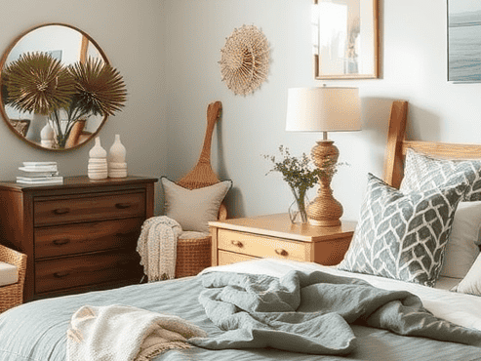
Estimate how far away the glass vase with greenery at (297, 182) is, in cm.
462.5
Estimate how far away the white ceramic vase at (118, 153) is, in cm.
542.2
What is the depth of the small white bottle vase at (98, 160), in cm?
530.5
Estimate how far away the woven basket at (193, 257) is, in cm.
510.9
